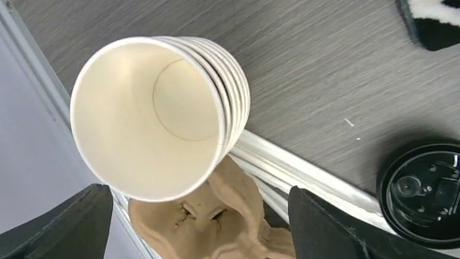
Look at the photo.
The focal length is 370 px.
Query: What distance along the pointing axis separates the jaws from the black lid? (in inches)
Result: 3.3 inches
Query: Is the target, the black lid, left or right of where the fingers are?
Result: right
